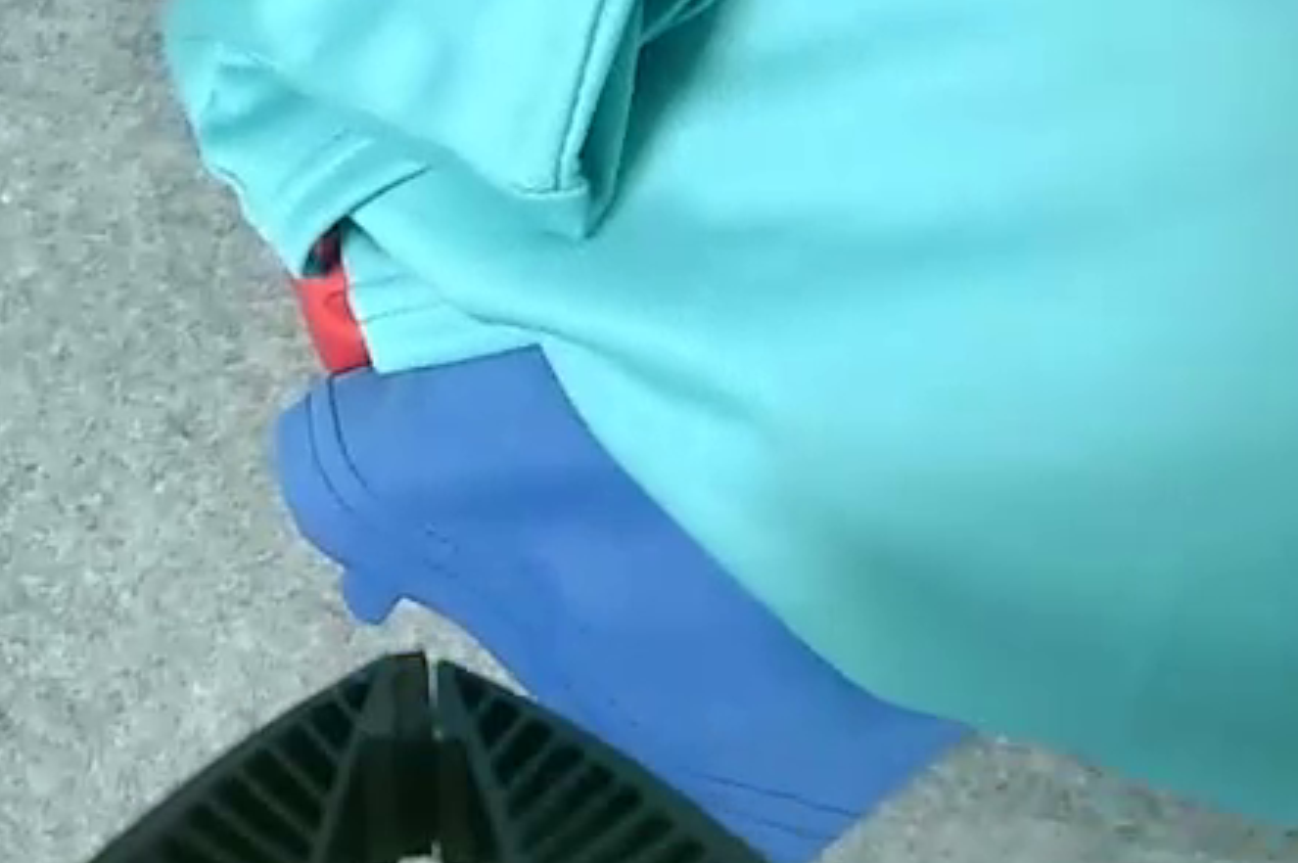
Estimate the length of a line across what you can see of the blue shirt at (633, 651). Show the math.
Physical span ~ 13.5 cm
Opposite edges: (330, 380), (837, 834)
Span in pixels = sqrt((837 - 330)**2 + (834 - 380)**2) = 681 px
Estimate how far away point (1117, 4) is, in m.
0.181
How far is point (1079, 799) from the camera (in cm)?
26.0
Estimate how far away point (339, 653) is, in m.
0.302
